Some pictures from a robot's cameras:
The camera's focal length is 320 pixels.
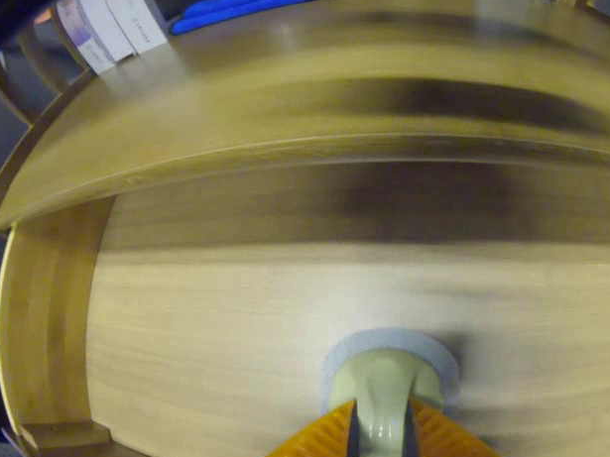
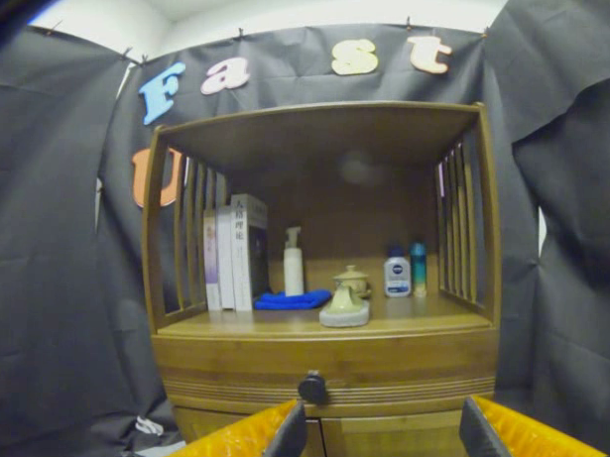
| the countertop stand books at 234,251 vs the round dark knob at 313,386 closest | the round dark knob |
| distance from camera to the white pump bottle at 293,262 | 74.8 cm |
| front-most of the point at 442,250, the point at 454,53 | the point at 442,250 |
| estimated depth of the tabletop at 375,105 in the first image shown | 9.7 cm |
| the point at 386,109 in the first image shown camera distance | 9.5 cm |
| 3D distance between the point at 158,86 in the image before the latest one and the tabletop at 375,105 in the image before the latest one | 14.7 cm |
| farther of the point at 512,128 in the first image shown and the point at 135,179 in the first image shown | the point at 135,179 in the first image shown |
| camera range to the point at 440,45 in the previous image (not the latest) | 11.6 cm |
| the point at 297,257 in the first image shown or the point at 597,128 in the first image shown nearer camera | the point at 597,128 in the first image shown |
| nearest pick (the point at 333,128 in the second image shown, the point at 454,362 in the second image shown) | the point at 454,362 in the second image shown |
